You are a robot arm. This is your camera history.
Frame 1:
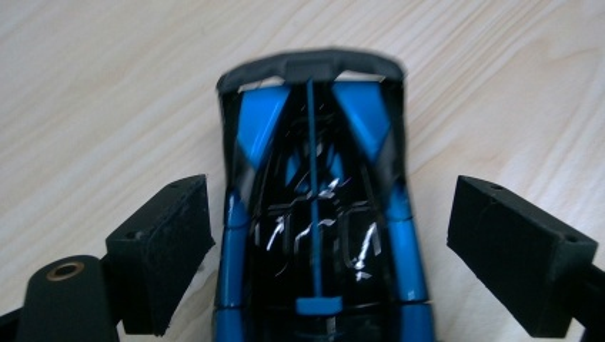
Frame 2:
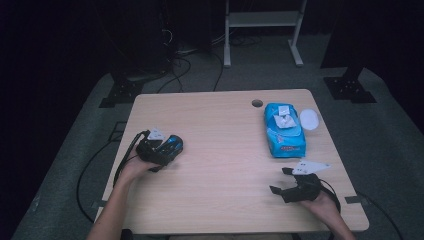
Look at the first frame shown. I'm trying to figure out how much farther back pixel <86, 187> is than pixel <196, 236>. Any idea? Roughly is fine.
Pixel <86, 187> is 58 mm farther back.
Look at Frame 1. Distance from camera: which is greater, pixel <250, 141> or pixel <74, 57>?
Looks like pixel <74, 57>.
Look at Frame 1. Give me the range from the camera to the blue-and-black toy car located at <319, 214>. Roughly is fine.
83 mm, roughly.
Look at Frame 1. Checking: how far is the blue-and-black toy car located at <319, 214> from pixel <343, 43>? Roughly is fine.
Looks like 113 mm.
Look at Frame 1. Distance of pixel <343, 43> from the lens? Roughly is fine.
It's 162 mm away.
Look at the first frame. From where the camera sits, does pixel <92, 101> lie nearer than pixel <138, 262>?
No
